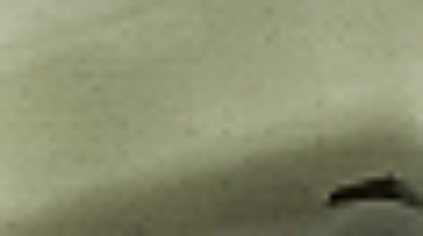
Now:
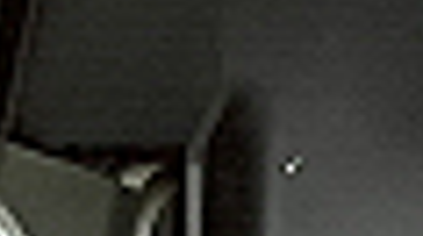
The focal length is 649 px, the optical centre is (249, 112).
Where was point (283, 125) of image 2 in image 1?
out of view
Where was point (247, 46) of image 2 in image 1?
out of view
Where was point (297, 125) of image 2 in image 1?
out of view
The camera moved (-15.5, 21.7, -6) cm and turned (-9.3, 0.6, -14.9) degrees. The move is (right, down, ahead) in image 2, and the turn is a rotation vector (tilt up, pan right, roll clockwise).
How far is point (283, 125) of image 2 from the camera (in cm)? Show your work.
In image 1: out of view, so can't triangulate
Depth ≈ 39.9 cm
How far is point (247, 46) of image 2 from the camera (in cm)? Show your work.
In image 1: out of view, so can't triangulate
Depth ≈ 41.4 cm
